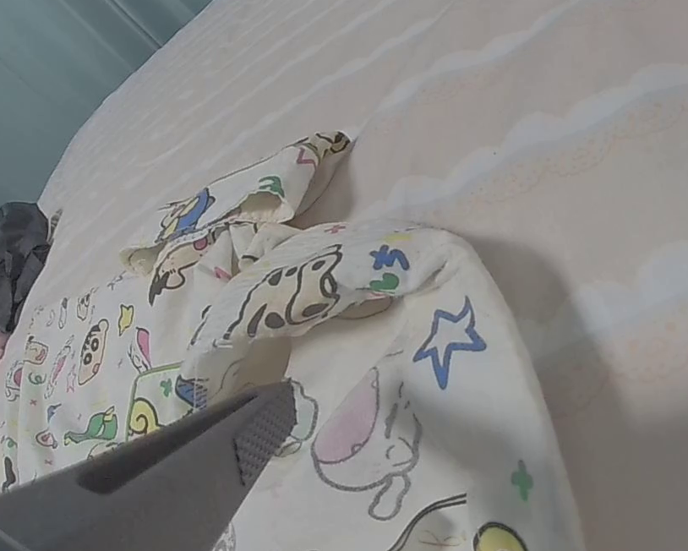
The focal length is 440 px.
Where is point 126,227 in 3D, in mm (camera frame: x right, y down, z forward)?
(-228, -40, 457)

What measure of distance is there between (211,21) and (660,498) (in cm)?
103.8

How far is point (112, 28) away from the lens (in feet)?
4.814

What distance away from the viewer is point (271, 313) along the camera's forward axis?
142mm

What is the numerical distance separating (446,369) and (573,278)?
0.167 feet

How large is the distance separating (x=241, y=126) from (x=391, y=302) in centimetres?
27.7

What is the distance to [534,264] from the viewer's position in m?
0.134

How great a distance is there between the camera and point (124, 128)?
80.6 centimetres

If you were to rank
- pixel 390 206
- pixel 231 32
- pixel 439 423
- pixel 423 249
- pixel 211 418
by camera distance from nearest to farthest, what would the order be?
pixel 211 418, pixel 439 423, pixel 423 249, pixel 390 206, pixel 231 32

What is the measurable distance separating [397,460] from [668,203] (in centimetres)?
11.0

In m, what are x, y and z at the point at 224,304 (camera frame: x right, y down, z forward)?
(-0.042, 0.011, 0.159)

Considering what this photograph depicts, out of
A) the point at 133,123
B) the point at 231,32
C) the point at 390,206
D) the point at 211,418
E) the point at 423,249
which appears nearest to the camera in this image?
the point at 211,418

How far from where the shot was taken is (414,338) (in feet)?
0.407

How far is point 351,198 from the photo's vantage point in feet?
0.709

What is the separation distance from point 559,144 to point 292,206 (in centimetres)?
11.9

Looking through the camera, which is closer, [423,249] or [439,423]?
[439,423]

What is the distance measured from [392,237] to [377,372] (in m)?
0.041

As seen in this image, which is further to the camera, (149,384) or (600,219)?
(149,384)

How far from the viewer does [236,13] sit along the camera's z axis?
2.355ft

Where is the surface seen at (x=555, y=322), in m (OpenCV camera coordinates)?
(0.062, 0.016, 0.122)

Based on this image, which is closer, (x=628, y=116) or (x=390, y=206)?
(x=628, y=116)

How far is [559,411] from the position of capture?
112 mm

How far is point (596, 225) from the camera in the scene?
0.123 metres
